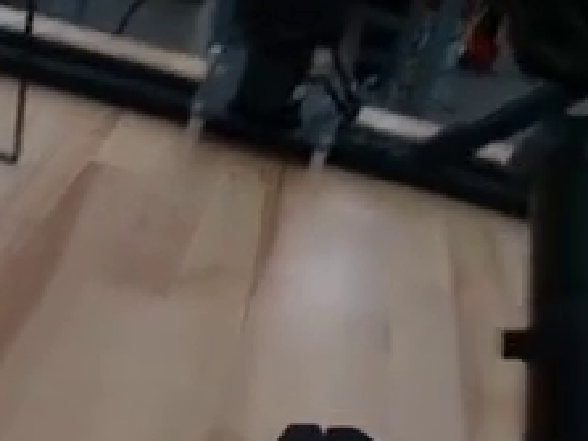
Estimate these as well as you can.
The distance from the camera to point (x=175, y=318) is 50 centimeters.
The distance from the camera to point (x=249, y=336) is 50 centimeters.
The distance from the camera to point (x=473, y=315) is 60 centimeters.
The distance from the camera to point (x=83, y=186) is 62 centimeters.
The distance from the camera to point (x=159, y=157) is 70 centimeters.
The distance from the camera to point (x=301, y=157) is 77 centimeters.
Looking through the camera, point (x=394, y=405) is about 48 centimeters away.
Taking depth into account, point (x=175, y=318) and point (x=394, y=405) are 14 centimeters apart.
